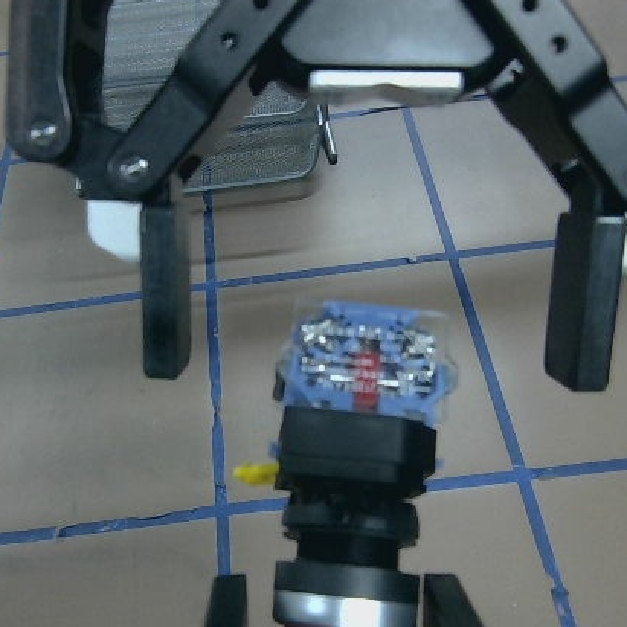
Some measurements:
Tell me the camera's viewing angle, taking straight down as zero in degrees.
38°
